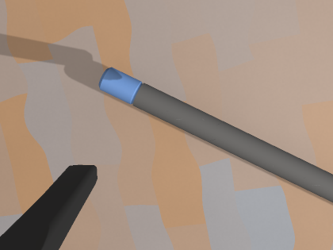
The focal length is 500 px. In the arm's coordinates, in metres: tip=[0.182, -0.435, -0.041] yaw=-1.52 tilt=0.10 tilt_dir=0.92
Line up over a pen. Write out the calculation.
Pen: pixel (269, 157)
Where the gripper would land: (259, 115)
Offset right in the image ~ 0.004 m
Offset up in the image ~ -0.012 m
Image right, in the arm's axes = (cos(yaw), sin(yaw)) = (cos(-1.52), sin(-1.52)) = (0.051, -0.999)
Image up, in the arm's axes = (-sin(yaw), cos(yaw)) = (0.999, 0.051)
Move = offset right * image right + offset up * image up = 0.004 * (0.051, -0.999) + (-0.012) * (0.999, 0.051) = (-0.012, -0.005) m
New position = tip + move = (0.182, -0.435) + (-0.012, -0.005) = (0.170, -0.440) m
Distance to move = sqrt((-0.012)**2 + (-0.005)**2) = 0.013 m
Lined up already (within 0.02 m)? 0.013 < 0.02, so yes
